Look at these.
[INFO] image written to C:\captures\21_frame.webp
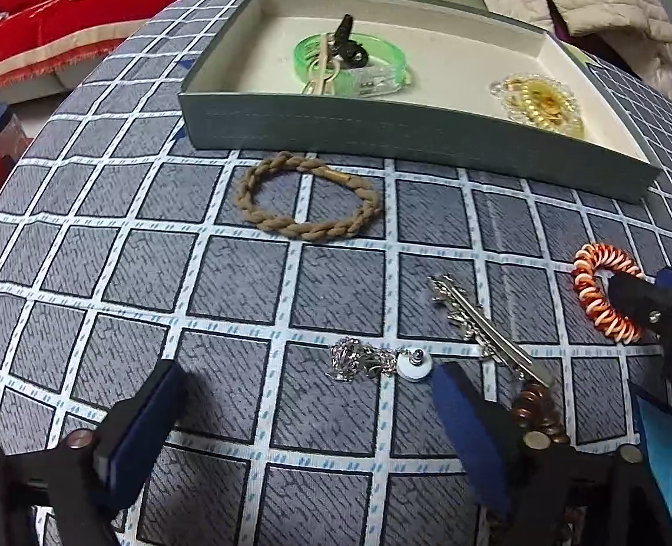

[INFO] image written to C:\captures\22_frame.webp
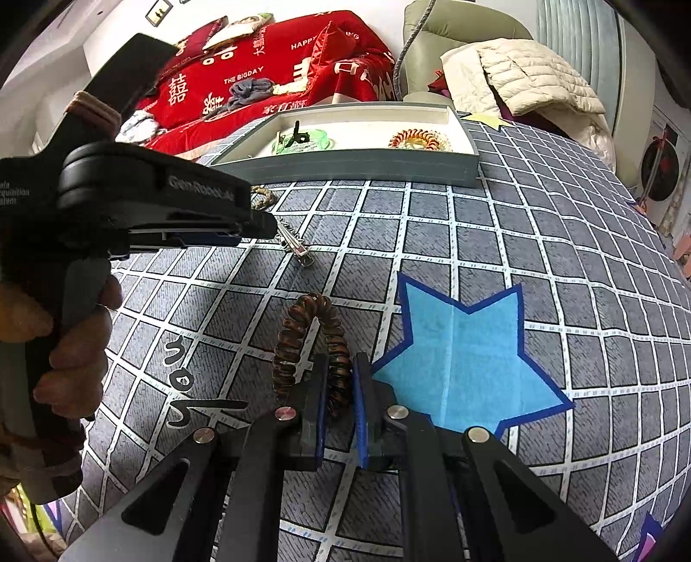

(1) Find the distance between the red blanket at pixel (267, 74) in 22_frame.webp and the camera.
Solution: The distance from the camera to the red blanket at pixel (267, 74) in 22_frame.webp is 45.4 inches.
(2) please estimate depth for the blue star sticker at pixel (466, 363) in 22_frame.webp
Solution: The distance from the camera to the blue star sticker at pixel (466, 363) in 22_frame.webp is 4.9 inches.
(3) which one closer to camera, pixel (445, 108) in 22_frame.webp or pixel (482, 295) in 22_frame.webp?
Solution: When pixel (445, 108) in 22_frame.webp and pixel (482, 295) in 22_frame.webp are compared by distance to the camera, the closer is pixel (482, 295) in 22_frame.webp.
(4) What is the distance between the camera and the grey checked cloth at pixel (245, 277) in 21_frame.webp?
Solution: The range from the camera to the grey checked cloth at pixel (245, 277) in 21_frame.webp is 5.4 inches.
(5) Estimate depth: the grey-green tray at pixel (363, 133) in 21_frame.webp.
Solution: The depth of the grey-green tray at pixel (363, 133) in 21_frame.webp is 6.4 inches.
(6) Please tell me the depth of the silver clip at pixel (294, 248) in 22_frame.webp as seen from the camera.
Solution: Looking through the camera, the silver clip at pixel (294, 248) in 22_frame.webp is about 7.3 inches away.
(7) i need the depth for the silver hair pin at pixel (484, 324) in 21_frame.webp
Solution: The distance from the camera to the silver hair pin at pixel (484, 324) in 21_frame.webp is 5.0 inches.
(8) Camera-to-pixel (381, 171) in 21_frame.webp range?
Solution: The distance from the camera to pixel (381, 171) in 21_frame.webp is 6.8 inches.
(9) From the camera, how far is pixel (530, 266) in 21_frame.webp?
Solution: Pixel (530, 266) in 21_frame.webp appears at a camera distance of 5.9 inches.
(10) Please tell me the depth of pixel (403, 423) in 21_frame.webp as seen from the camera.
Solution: Relative to the camera, pixel (403, 423) in 21_frame.webp sits at a depth of 4.5 inches.
